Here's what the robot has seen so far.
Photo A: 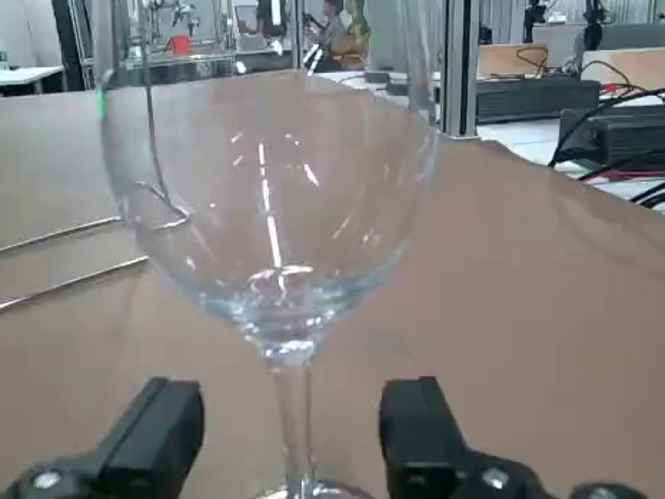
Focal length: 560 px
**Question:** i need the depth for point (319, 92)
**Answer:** 0.104 m, roughly.

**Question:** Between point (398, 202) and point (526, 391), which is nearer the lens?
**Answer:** The closer one is point (398, 202).

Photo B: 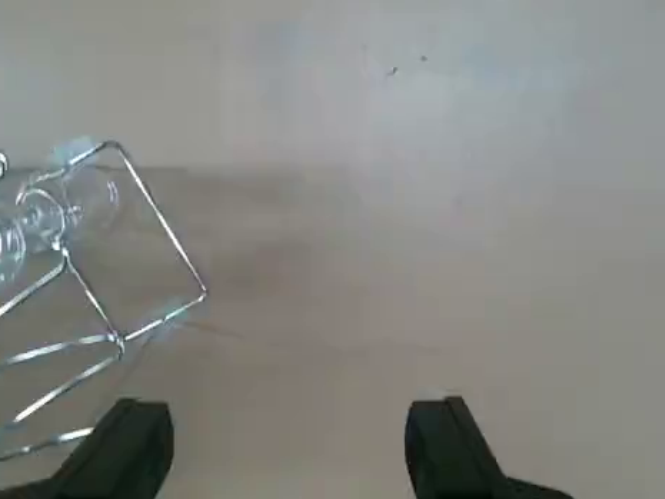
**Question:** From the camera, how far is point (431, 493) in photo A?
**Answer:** Point (431, 493) in photo A sits about 0.114 m away.

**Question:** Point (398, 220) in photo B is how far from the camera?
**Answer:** 0.608 m or so.

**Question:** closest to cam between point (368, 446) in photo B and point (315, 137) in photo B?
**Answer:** Should be point (315, 137) in photo B.

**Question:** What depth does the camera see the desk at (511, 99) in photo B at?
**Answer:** Its depth is about 0.580 m.

